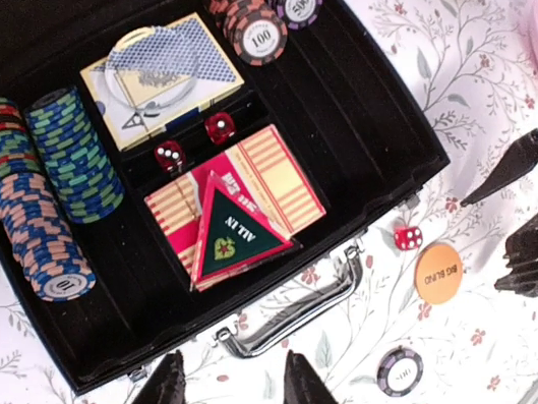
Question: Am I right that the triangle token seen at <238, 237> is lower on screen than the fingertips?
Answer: No.

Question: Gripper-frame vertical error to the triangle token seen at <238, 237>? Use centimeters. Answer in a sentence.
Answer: The up/down offset of the triangle token seen at <238, 237> from the tool axis, in gripper coordinates, is 2.2 cm down.

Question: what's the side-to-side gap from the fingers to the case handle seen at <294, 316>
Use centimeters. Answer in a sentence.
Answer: The arm's lateral step to align the jaws with the case handle seen at <294, 316> is 3.9 cm right.

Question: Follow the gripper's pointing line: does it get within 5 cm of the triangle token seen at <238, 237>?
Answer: Yes

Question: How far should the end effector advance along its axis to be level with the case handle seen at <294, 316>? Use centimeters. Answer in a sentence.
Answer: Looking down the gripper's axis, the fingertips are behind the case handle seen at <294, 316> by 9.8 cm.

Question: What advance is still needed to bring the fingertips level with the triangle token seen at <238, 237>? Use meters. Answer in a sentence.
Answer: Counting only the direction the gripper points, the triangle token seen at <238, 237> is ahead of the jaw tips by 0.106 m.

